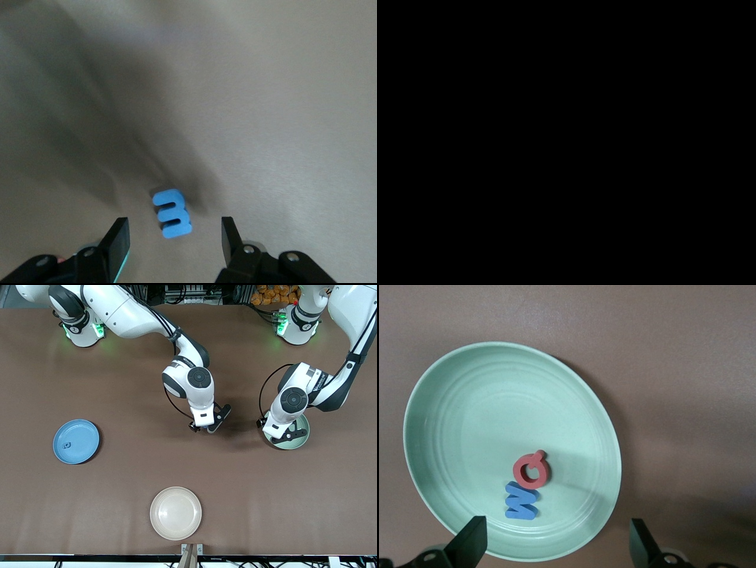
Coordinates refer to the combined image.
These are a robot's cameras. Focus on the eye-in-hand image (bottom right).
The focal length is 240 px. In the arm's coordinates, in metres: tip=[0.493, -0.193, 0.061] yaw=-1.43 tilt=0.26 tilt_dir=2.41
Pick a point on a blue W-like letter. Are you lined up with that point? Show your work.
Blue W-like letter: at (521, 501)
Going straight down, the gripper lands at: (576, 489)
Error right in the image ≈ -0.053 m
Error up in the image ≈ -0.015 m
Image right, in the arm's axes = (cos(yaw), sin(yaw)) = (cos(-1.43), sin(-1.43)) = (0.140, -0.990)
Image up, in the arm's axes = (-sin(yaw), cos(yaw)) = (0.990, 0.140)
Move = error right × image right + error up × image up = -0.053 × (0.140, -0.990) + (-0.015) × (0.990, 0.140) = (-0.022, 0.050) m
New position = tip + move = (0.493, -0.193) + (-0.022, 0.050) = (0.471, -0.143) m
Length of the move = √((-0.022)² + 0.050²) = 0.055 m
Lined up (within 0.02 m)? 0.055 ≥ 0.02, so no
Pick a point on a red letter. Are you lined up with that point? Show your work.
Red letter: at (531, 469)
Going straight down, the gripper lands at: (576, 489)
Error right in the image ≈ -0.041 m
Error up in the image ≈ 0.020 m
Image right, in the arm's axes = (cos(yaw), sin(yaw)) = (cos(-1.43), sin(-1.43)) = (0.140, -0.990)
Image up, in the arm's axes = (-sin(yaw), cos(yaw)) = (0.990, 0.140)
Move = error right × image right + error up × image up = -0.041 × (0.140, -0.990) + 0.020 × (0.990, 0.140) = (0.014, 0.043) m
New position = tip + move = (0.493, -0.193) + (0.014, 0.043) = (0.507, -0.150) m
Length of the move = √(0.014² + 0.043²) = 0.045 m
Lined up (within 0.02 m)? 0.045 ≥ 0.02, so no
